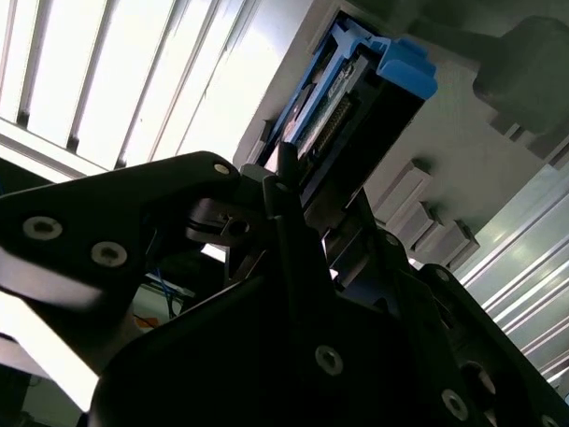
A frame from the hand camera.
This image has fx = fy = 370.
Taking the spot at (445, 295) as the reference, how far behind it is the spot at (555, 300) in depth? Round it.
23 cm
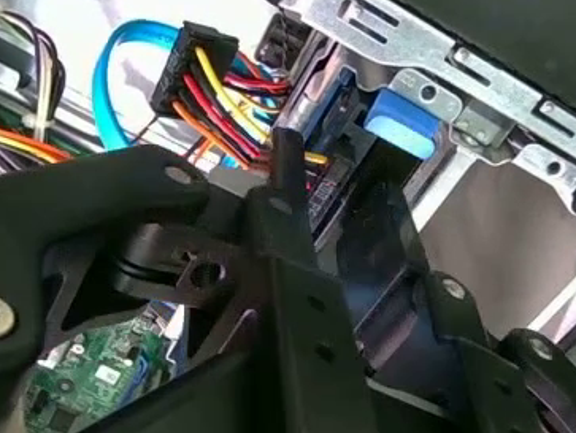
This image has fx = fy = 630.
Taking the spot at (35, 324) as the reference, how far behind it is the spot at (549, 195) in depth? Round it.
15 cm
